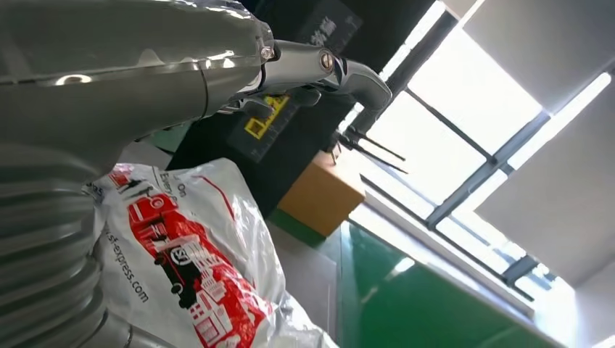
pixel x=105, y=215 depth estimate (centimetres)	22.2
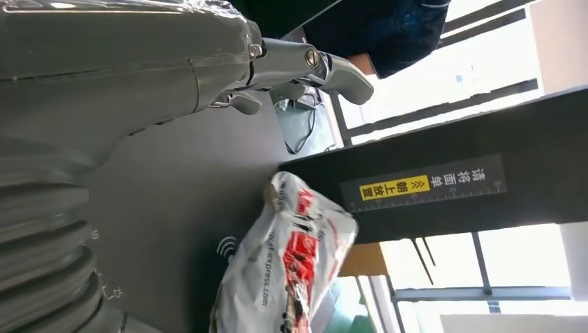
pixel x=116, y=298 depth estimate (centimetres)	22.2
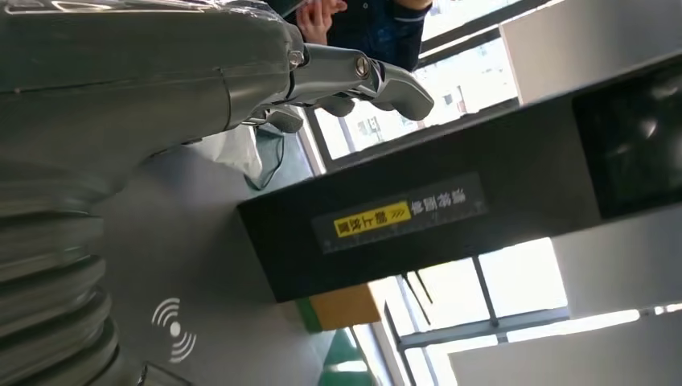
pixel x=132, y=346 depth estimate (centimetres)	26.8
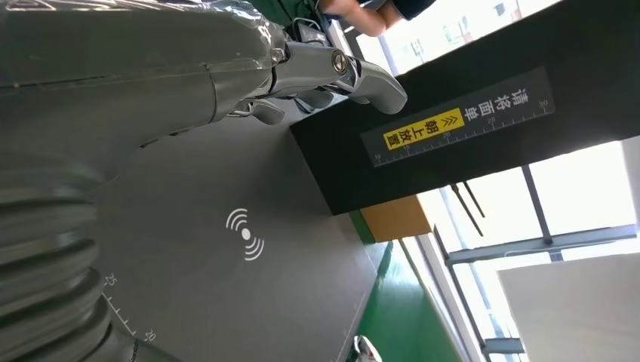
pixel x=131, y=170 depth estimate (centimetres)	25.1
